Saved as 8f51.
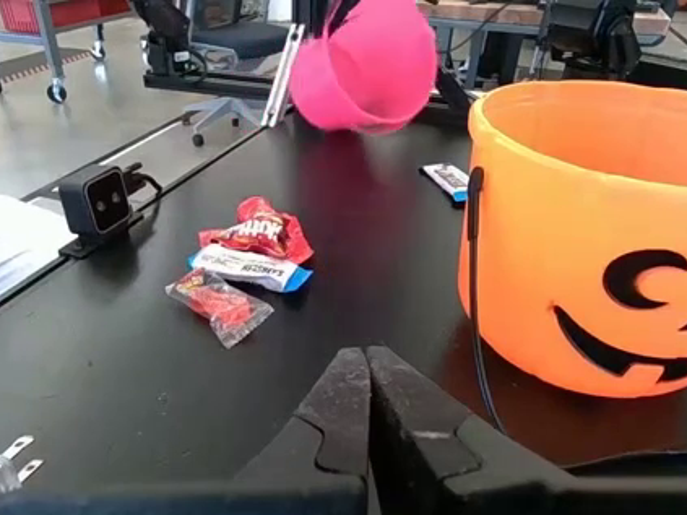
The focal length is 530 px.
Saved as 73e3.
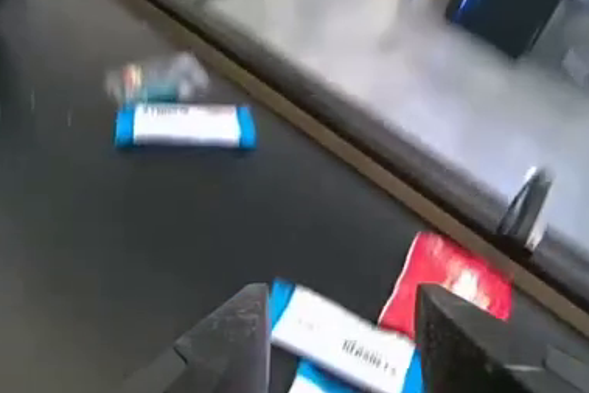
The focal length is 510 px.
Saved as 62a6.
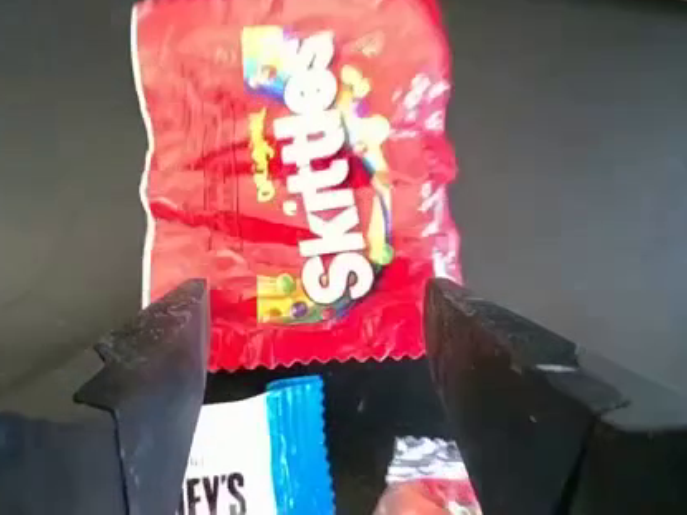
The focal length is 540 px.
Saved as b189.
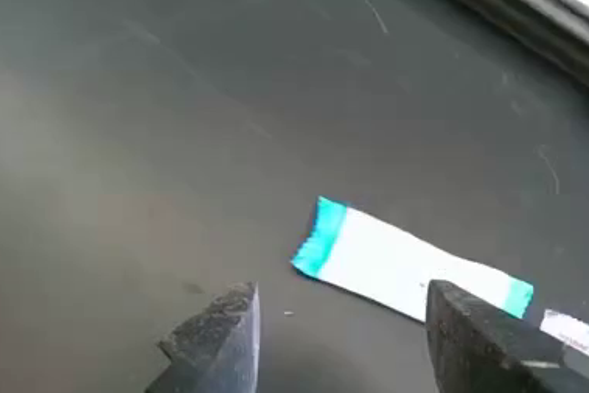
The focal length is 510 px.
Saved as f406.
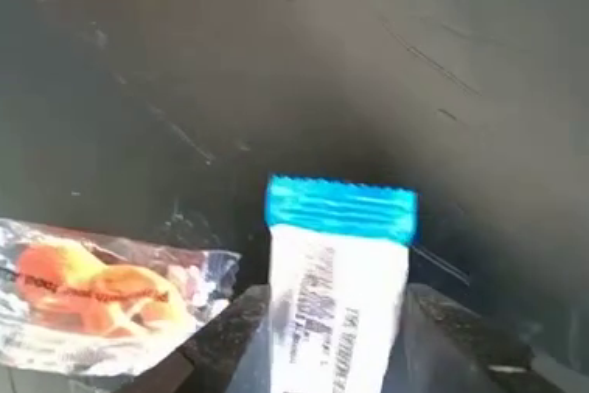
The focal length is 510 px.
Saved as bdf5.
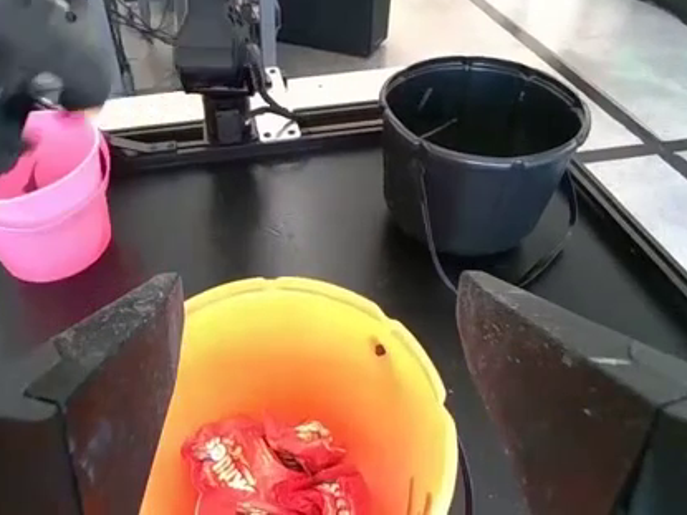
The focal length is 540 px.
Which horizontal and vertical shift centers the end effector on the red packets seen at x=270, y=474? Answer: left by 0.9 cm, down by 20.3 cm
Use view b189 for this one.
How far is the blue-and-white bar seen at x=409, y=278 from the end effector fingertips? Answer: approx. 10.7 cm
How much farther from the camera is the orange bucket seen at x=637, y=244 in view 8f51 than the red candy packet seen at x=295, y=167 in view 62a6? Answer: 10.3 cm
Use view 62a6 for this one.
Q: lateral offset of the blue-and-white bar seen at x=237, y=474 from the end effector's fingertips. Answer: left by 1.7 cm
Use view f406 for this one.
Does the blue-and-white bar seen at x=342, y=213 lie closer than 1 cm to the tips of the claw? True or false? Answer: false
